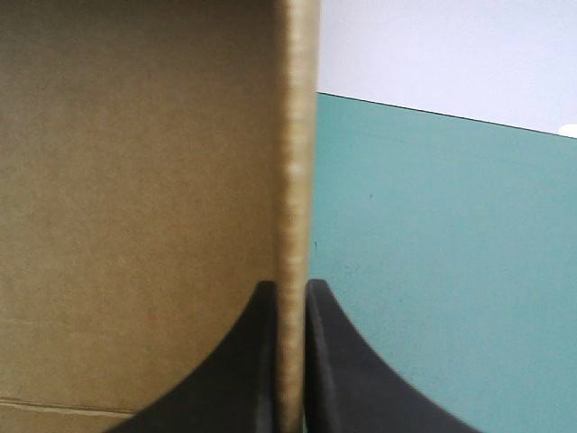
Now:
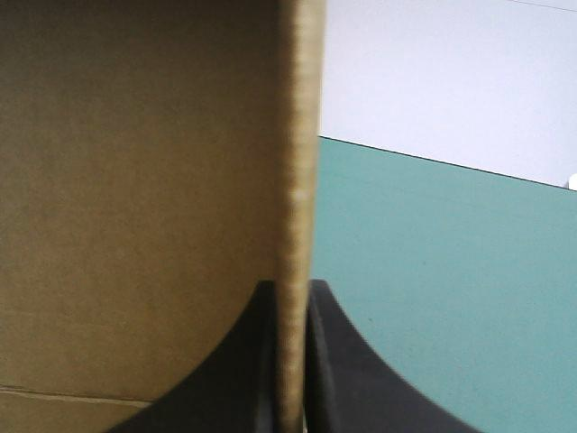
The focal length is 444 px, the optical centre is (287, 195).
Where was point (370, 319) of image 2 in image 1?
[313, 245]
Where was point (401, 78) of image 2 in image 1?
[358, 29]
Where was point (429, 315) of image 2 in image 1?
[367, 240]
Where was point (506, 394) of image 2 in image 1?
[428, 306]
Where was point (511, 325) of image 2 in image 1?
[442, 248]
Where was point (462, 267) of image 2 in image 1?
[404, 200]
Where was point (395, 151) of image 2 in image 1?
[356, 99]
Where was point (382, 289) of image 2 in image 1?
[328, 219]
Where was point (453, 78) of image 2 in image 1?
[407, 26]
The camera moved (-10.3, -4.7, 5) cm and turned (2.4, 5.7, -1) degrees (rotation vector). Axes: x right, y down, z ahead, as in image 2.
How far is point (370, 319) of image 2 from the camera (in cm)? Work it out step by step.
Same point in image 1: (313, 245)
Lens distortion: small
Without the rotation = (313, 245) rotated by (-2.4, -5.7, 1) degrees = (268, 264)
Disparity in x = 268 - 370 = -102 px
Pixels from centre = 268 - 287 = -19 px
Depth = (focal length * move right - pixels from centre * move ahead) / disparity = (444 * (-10.3) - (-19) * 5) / (-102) = (-4573.2 - (-95)) / (-102) = -4478.2 / (-102) = 43.9 cm
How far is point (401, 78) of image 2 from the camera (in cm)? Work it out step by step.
Same point in image 1: (358, 29)
Lens distortion: small
Without the rotation = (358, 29) rotated by (-2.4, -5.7, 1) degrees = (315, 52)
Disparity in x = 315 - 401 = -86 px
Pixels from centre = 315 - 287 = 28 px
Depth = (focal length * move right - pixels from centre * move ahead) / disparity = (444 * (-10.3) - 28 * 5) / (-86) = (-4573.2 - 140) / (-86) = -4713.2 / (-86) = 54.8 cm
